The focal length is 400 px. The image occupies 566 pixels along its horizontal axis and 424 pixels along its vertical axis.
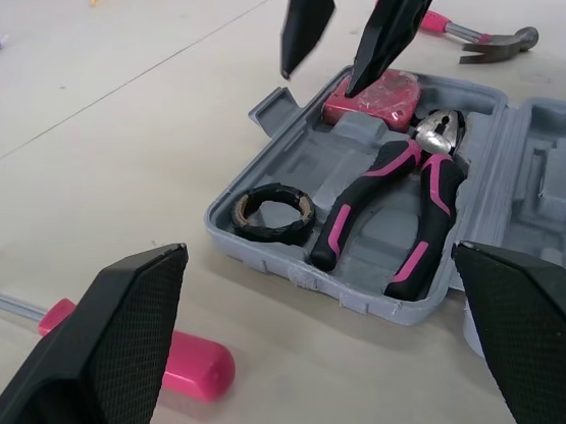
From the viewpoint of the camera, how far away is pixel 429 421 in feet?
0.488

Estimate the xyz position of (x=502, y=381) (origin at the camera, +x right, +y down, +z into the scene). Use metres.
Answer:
(0.045, 0.035, 0.079)

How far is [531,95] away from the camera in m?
0.316

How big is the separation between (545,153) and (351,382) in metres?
0.179

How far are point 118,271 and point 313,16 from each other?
18.9 centimetres

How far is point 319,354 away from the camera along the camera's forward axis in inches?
6.86

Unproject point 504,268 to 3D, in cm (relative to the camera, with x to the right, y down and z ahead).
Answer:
(4.4, 1.1, 7.7)

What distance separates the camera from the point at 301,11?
21.1 cm

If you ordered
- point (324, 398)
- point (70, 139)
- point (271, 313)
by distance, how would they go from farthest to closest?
point (70, 139) → point (271, 313) → point (324, 398)

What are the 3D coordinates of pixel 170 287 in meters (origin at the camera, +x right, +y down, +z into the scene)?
(-0.026, 0.017, 0.090)

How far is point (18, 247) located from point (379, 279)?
211 mm

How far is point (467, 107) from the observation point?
0.903 feet

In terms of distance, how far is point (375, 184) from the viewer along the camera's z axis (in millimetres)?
209

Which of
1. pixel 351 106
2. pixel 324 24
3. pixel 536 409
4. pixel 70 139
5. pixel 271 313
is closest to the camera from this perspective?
pixel 536 409

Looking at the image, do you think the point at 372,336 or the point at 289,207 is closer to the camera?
the point at 372,336

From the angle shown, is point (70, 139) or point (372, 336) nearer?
point (372, 336)

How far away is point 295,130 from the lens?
10.28 inches

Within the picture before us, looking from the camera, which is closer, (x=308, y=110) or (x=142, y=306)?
(x=142, y=306)

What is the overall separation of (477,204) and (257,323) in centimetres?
12.5

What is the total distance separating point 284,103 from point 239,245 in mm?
118

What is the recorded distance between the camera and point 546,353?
0.214 ft

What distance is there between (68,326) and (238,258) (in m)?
0.136

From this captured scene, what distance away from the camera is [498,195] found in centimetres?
20.2
